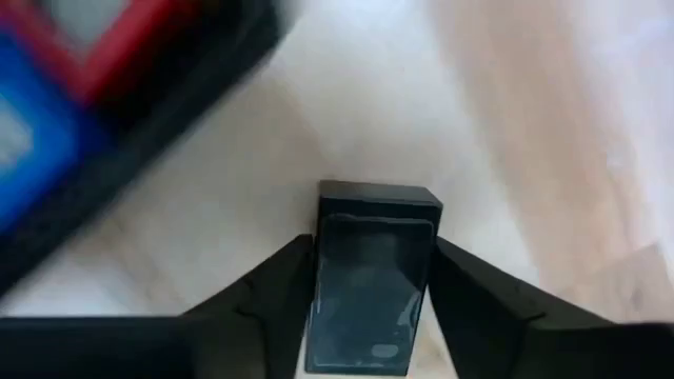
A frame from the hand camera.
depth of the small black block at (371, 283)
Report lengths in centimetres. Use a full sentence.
Looking through the camera, the small black block at (371, 283) is about 9.5 cm away.
